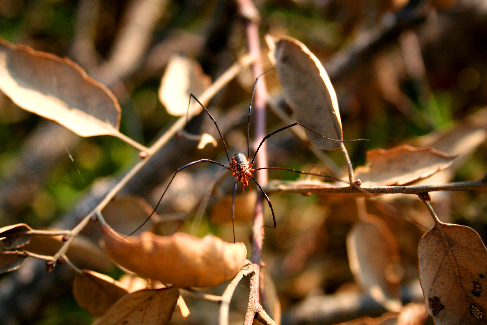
estimated 3D distance, the curled dry leaf @ <176, 257> to the leaf stem @ <348, 164>: 0.033 m
the curled dry leaf @ <176, 257> z-depth: 0.053 m
sensor-to-pixel <74, 101> distance: 0.079 m
depth reading for the leaf stem @ <348, 164>: 0.066 m
camera depth of pixel <246, 204>: 0.097 m
pixel <23, 59> camera range: 0.077 m
pixel <377, 247> range from camera: 0.092 m
